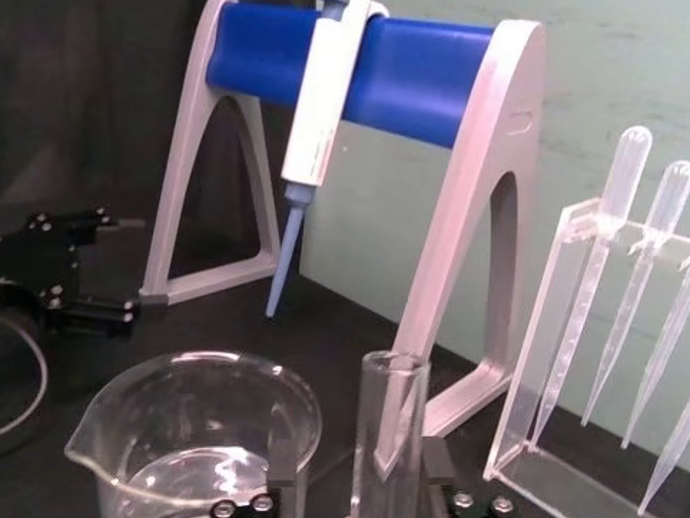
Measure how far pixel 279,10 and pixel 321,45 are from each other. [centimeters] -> 10.2 centimeters
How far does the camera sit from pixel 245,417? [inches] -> 10.8 inches
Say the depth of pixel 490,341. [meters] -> 0.458 meters
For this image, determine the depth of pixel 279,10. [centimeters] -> 43.3 centimeters
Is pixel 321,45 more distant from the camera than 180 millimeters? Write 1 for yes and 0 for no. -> 1
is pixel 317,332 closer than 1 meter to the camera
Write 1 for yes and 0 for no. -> 1
